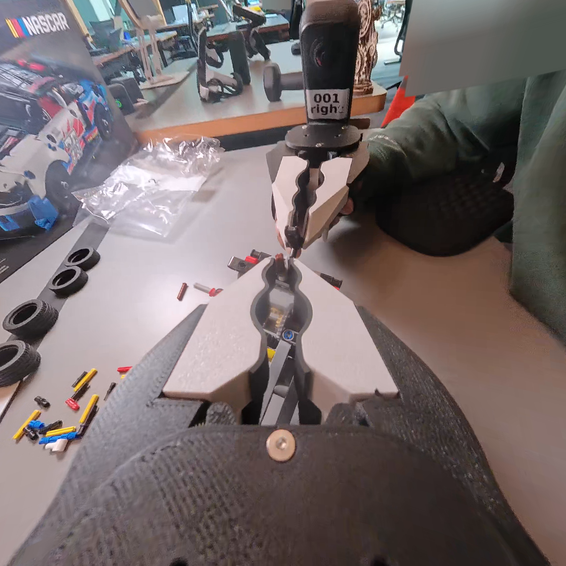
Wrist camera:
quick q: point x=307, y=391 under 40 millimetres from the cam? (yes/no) no
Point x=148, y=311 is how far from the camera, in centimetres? 28.9 centimetres
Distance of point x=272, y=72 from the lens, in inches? 20.3 inches
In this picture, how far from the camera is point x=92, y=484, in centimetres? 4.7 centimetres
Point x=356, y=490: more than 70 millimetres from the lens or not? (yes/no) no
